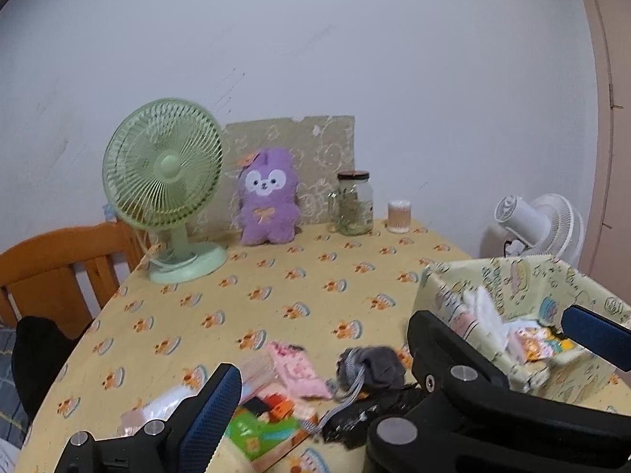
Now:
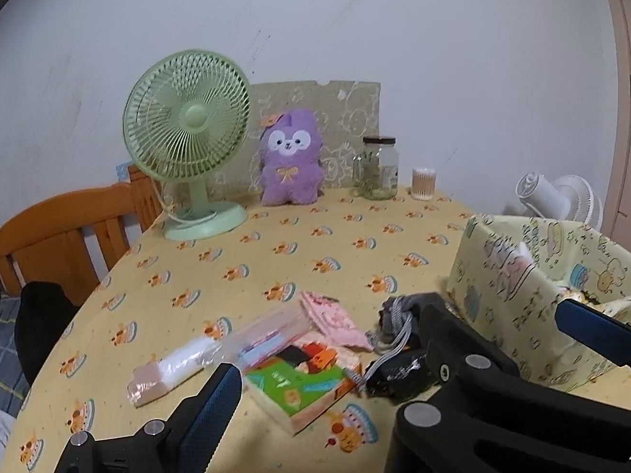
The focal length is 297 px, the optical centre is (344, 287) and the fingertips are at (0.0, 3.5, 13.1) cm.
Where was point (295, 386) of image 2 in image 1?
[257, 434]
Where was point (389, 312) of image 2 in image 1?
[345, 364]
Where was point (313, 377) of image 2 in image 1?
[272, 427]
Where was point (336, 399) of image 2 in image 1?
[294, 445]
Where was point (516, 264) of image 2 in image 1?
[461, 319]
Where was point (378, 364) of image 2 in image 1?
[331, 414]
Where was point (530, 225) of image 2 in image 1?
[491, 267]
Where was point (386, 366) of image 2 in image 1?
[336, 417]
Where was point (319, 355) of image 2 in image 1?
[279, 406]
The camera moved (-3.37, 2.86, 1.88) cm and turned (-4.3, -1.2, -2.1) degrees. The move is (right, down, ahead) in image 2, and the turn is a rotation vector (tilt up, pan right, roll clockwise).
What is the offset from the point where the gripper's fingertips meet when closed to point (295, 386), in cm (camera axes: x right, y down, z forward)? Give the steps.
In image 1: (257, 434)
Lens distortion: too large to triangulate
Depth ≈ 19.1 cm
Right of the camera ≈ -3.3 cm
Down from the camera ≈ 6.7 cm
Offset = (right, down, depth) − fingertips = (-3.3, 6.7, 19.1) − (0.0, 3.5, 13.1) = (-3.3, 3.2, 6.0) cm
Between the fingers? no
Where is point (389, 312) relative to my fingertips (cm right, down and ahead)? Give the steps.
In image 1: (345, 364)
Lens distortion: small
Corrected for the turn = (345, 364) rotated by (4.3, 1.2, 2.1) degrees = (349, 341)
Parallax in x = 349 − 389 = -40 px
Pixels from centre = 349 − 344 = 5 px
Depth = (focal length × move right − pixels from centre × move ahead) ÷ parallax = (297 × (-3.37) − 5 × 1.88) ÷ (-40) = (-1000.89 − 9.4) ÷ (-40) = -1010.29 ÷ (-40) = 25.3 cm
Right of the camera = (x − centre x) × depth ÷ focal length = (389 − 344) × 25.3 ÷ 297 = 3.8 cm
Down from the camera = (y − centre y) × depth ÷ focal length = (312 − 287) × 25.3 ÷ 297 = 2.1 cm
Offset = (right, down, depth) − fingertips = (3.8, 2.1, 25.3) − (0.0, 3.5, 13.1) = (3.8, -1.4, 12.2) cm
Between the fingers? no
